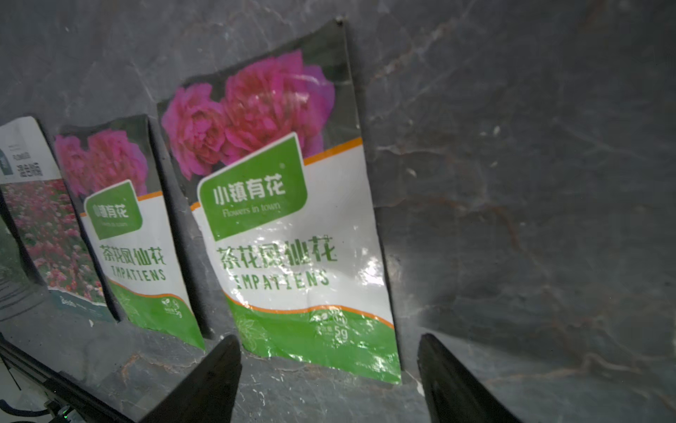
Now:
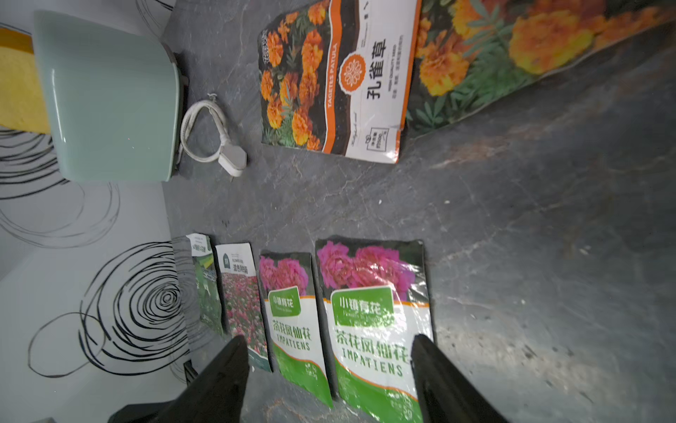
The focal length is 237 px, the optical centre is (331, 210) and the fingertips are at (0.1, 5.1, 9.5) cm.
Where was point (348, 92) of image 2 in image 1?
out of view
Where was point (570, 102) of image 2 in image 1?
out of view
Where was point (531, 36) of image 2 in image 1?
out of view
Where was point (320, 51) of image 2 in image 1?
out of view
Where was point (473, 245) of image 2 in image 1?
[433, 33]
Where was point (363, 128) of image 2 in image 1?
out of view
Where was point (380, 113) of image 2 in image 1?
out of view
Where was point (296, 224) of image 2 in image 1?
[112, 58]
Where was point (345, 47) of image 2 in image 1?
out of view
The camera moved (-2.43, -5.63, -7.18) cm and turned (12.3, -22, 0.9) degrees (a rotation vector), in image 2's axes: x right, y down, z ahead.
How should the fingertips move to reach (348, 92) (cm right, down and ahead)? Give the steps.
Same point in image 1: out of view, so can't triangulate
Estimated depth: about 17.5 cm
Right of the camera: about 1.3 cm
Down from the camera: about -8.1 cm
Offset = (right, down, depth) - fingertips = (1.3, -8.1, 17.5) - (0.1, 5.1, 9.5) = (1.2, -13.2, 8.0) cm
Would closing now pinch that exact spot? no
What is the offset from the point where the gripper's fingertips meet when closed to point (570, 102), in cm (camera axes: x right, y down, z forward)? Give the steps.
Same point in image 1: out of view, so can't triangulate
Estimated depth: about 10.5 cm
Right of the camera: about 10.7 cm
Down from the camera: about -4.5 cm
Offset = (right, down, depth) - fingertips = (10.7, -4.5, 10.5) - (0.1, 5.1, 9.5) = (10.6, -9.6, 1.0) cm
Would closing now pinch that exact spot? no
